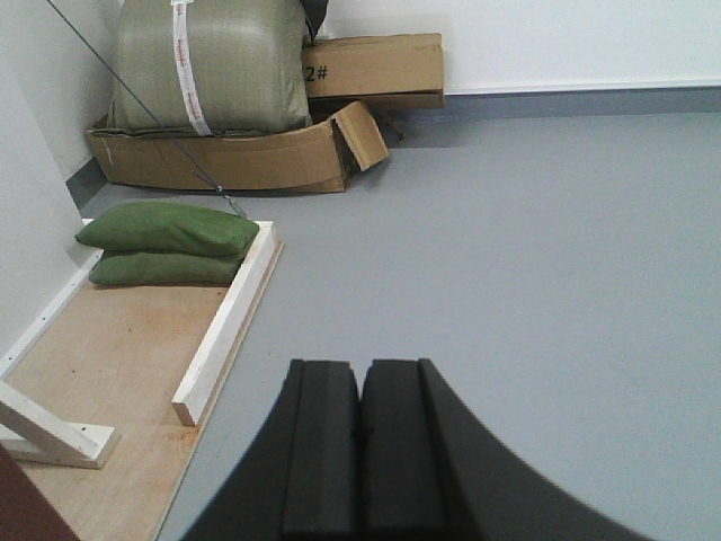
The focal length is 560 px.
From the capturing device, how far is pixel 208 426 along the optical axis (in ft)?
3.967

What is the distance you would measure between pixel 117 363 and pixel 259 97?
87.4 centimetres

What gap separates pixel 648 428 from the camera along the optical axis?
3.608ft

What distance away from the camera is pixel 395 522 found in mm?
90

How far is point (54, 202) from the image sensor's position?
155.3 centimetres

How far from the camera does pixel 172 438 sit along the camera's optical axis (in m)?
1.177

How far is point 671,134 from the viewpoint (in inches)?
79.26

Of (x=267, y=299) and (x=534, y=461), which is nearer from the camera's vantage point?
(x=534, y=461)

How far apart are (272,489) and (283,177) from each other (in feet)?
5.995

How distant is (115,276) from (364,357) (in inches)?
30.23

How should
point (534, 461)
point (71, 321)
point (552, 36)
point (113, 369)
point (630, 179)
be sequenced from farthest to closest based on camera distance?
point (552, 36), point (630, 179), point (71, 321), point (113, 369), point (534, 461)

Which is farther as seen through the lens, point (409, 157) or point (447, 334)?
point (409, 157)

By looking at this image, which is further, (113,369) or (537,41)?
(537,41)

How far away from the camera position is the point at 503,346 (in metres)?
1.303

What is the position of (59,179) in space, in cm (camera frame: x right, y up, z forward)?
(-83.3, 20.0, 156.0)

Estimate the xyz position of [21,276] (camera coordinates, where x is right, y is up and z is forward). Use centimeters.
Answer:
(-86.8, -6.4, 144.7)

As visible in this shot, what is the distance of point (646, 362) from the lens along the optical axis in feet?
4.024

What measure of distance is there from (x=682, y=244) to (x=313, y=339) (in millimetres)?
1033

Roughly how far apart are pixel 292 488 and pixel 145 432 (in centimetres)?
123.8

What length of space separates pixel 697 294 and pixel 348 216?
994 millimetres

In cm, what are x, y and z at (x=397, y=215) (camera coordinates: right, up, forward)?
(12.1, 11.6, 179.2)

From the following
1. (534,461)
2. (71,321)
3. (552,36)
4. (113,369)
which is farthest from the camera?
(552,36)

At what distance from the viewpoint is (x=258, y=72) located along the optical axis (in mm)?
1716
